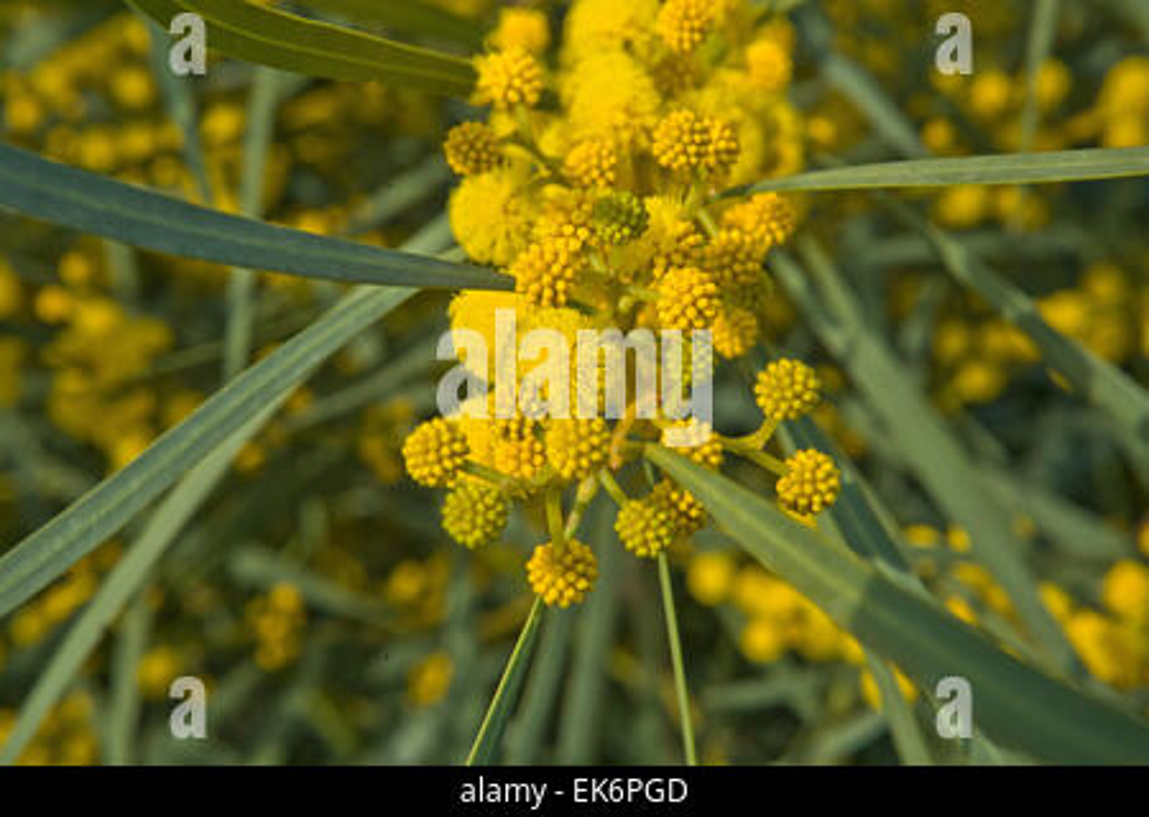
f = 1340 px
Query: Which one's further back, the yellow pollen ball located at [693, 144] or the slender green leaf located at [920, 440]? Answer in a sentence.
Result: Of the pair the yellow pollen ball located at [693, 144] and the slender green leaf located at [920, 440], the one farther out is the slender green leaf.
